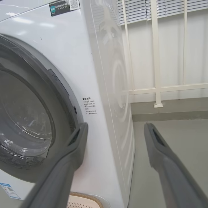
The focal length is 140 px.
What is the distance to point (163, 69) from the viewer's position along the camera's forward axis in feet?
4.042

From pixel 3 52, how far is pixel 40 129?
0.269 m

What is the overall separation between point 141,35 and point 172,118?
72.2 cm

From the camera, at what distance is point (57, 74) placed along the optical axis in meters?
0.335

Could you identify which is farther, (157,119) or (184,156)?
(157,119)

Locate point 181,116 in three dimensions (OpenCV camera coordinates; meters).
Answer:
(0.600, 0.095, 1.080)

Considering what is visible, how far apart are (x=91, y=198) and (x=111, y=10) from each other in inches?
24.83

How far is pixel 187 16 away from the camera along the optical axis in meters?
1.037

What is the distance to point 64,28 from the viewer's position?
0.303 meters

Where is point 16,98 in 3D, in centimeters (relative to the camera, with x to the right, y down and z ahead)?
(-28.2, -1.8, 47.4)

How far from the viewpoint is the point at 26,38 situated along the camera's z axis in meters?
0.334

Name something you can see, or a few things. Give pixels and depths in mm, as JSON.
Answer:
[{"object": "pale railing", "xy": [186, 84], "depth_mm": 1194}]

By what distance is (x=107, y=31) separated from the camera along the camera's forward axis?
41.9 cm

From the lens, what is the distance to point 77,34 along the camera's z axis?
301 mm

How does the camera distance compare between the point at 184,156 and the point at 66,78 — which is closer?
the point at 66,78

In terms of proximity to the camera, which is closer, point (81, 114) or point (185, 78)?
point (81, 114)

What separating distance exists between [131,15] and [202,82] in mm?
786

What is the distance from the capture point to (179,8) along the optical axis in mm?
1025
